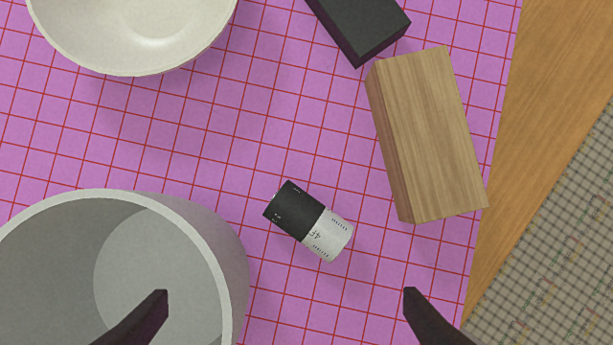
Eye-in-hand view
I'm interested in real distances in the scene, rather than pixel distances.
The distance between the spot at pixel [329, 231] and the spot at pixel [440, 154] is 92 millimeters.
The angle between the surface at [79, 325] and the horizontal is 85°.
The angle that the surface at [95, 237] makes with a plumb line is 6°.
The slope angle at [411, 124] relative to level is 0°.
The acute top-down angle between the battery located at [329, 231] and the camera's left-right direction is 36°.
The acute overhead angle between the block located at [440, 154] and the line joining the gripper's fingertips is 77°.
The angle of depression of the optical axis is 86°.
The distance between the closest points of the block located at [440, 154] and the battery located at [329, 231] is 37 millimeters.
